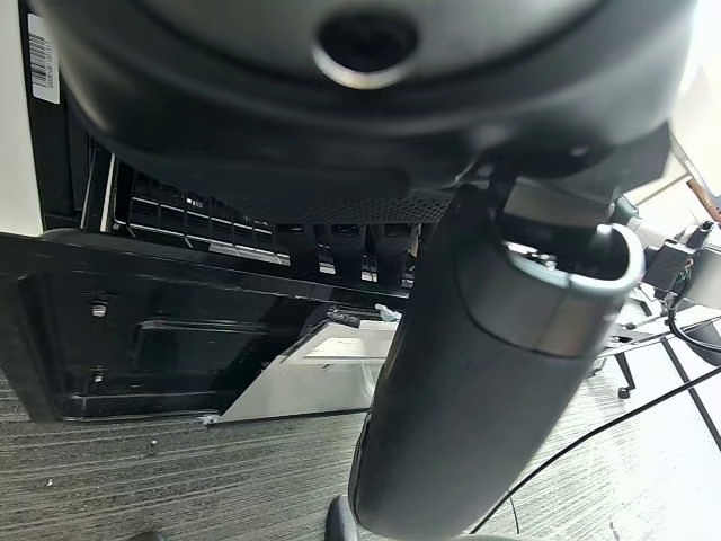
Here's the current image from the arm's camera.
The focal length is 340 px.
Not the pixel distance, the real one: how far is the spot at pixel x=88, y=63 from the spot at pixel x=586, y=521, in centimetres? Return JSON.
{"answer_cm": 147.1}
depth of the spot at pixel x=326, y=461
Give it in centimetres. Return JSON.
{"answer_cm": 72.6}
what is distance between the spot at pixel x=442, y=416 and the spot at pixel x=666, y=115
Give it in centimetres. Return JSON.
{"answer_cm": 6.5}
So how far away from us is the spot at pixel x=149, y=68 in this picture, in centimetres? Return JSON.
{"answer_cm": 4.3}
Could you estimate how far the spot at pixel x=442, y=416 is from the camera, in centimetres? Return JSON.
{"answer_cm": 7.3}
